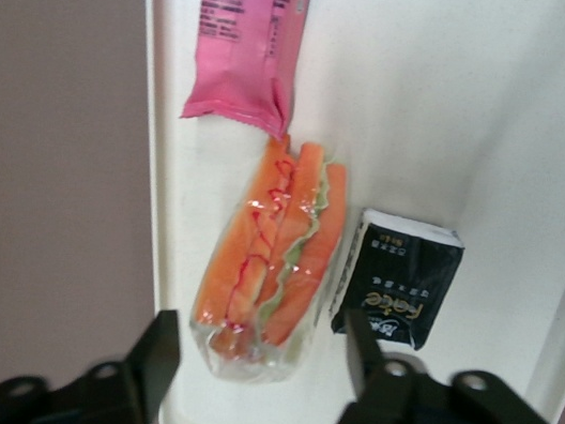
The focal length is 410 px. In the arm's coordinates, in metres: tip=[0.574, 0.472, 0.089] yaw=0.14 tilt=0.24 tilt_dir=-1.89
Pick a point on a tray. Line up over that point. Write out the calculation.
Tray: pixel (463, 73)
Where the gripper would land: (274, 287)
Offset right in the image ≈ 0.090 m
Offset up in the image ≈ 0.081 m
Image right, in the arm's axes = (cos(yaw), sin(yaw)) = (cos(0.14), sin(0.14)) = (0.990, 0.140)
Image up, in the arm's axes = (-sin(yaw), cos(yaw)) = (-0.140, 0.990)
Move = offset right × image right + offset up × image up = 0.090 × (0.990, 0.140) + 0.081 × (-0.140, 0.990) = (0.078, 0.093) m
New position = tip + move = (0.574, 0.472) + (0.078, 0.093) = (0.652, 0.565) m
Distance to move = √(0.078² + 0.093²) = 0.121 m
Already lined up (within 0.02 m)? 0.121 ≥ 0.02, so no
